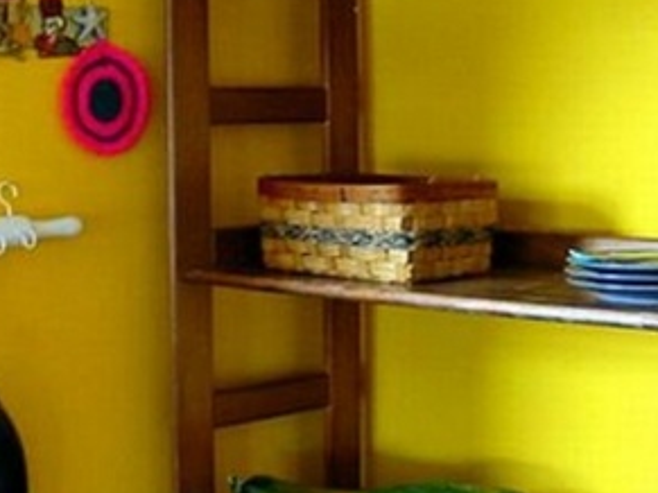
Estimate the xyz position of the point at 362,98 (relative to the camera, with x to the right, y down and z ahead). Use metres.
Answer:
(0.05, -0.22, 2.28)

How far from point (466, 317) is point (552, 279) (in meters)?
0.30

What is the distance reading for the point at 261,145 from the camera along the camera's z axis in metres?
2.23

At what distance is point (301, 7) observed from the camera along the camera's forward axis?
224 centimetres

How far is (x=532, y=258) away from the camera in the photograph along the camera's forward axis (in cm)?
203

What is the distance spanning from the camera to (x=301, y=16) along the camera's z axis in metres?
2.24

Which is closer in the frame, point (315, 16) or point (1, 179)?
point (1, 179)

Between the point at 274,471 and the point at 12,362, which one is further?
the point at 274,471

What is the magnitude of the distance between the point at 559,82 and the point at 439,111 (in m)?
0.21

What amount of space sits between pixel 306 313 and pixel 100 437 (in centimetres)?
40

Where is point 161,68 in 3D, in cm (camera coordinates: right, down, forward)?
(-23, -24, 207)

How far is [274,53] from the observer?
2.22 meters

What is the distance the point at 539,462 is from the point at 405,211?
0.45 m

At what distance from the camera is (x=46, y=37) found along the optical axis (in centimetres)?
193

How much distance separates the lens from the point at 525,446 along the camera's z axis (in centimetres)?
210

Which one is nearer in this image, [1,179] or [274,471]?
[1,179]

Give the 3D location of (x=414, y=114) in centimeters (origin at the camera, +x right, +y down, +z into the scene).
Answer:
(12, -19, 221)

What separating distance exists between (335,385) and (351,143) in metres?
0.36

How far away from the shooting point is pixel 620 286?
1629 millimetres

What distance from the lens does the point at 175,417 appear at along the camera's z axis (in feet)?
6.75

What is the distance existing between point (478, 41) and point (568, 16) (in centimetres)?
16
